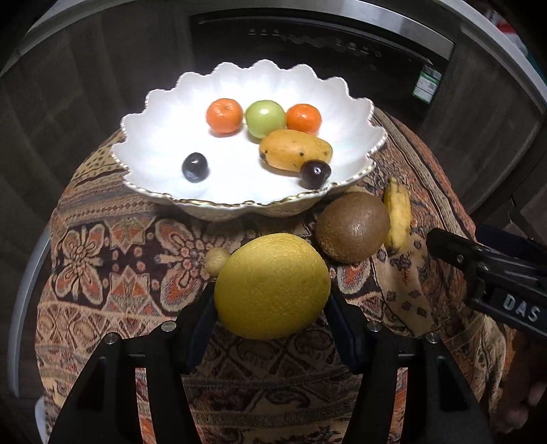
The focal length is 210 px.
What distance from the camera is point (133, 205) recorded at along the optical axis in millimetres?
193

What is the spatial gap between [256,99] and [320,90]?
0.095m

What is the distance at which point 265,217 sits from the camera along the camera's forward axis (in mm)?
192

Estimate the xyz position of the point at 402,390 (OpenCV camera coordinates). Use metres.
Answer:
(0.111, 0.133, 0.112)

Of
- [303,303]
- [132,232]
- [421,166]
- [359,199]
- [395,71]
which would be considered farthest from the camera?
[395,71]

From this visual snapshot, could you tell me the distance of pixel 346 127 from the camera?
0.219 metres

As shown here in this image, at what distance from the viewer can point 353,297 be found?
15.7 cm

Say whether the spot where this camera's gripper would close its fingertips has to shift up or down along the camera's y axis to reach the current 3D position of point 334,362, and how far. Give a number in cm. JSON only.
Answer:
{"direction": "down", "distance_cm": 6.3}

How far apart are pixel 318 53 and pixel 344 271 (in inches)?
17.22

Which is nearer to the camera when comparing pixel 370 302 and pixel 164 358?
pixel 164 358

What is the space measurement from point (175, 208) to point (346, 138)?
0.202 m

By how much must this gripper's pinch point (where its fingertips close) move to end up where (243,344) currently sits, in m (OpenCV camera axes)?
(-0.019, 0.047, 0.006)

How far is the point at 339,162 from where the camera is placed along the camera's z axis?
0.658 feet

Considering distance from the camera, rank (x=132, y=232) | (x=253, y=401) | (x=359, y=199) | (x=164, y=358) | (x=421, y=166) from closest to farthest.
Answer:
(x=164, y=358) < (x=253, y=401) < (x=359, y=199) < (x=132, y=232) < (x=421, y=166)

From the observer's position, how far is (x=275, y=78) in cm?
25.6

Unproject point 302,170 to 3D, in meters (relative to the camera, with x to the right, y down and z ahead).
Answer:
(0.028, -0.054, 0.179)

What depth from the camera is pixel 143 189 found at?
0.127 m

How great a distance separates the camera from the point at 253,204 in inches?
5.13

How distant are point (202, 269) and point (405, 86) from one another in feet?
1.644

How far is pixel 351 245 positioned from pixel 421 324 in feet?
0.308

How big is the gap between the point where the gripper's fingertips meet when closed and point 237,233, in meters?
0.069

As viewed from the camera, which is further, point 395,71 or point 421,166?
point 395,71

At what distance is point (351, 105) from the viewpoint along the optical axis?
212 mm

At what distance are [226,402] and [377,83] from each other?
55.4cm

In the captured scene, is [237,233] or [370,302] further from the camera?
[237,233]

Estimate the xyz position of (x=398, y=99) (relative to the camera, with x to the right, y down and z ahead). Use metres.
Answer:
(0.282, -0.293, 0.330)

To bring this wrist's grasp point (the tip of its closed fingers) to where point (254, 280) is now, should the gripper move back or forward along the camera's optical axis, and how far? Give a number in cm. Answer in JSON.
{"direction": "back", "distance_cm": 4.0}
